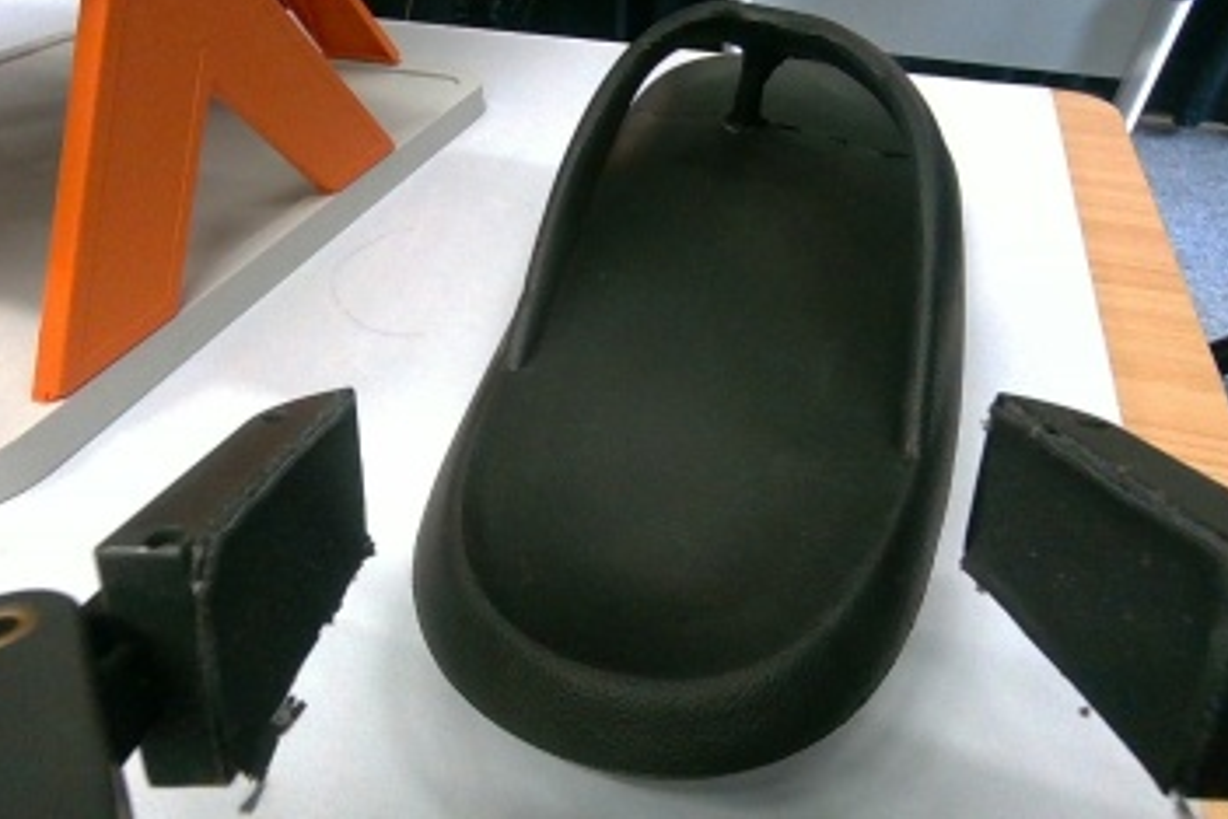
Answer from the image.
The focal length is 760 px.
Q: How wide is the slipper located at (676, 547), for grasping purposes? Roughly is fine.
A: Approximately 9 cm
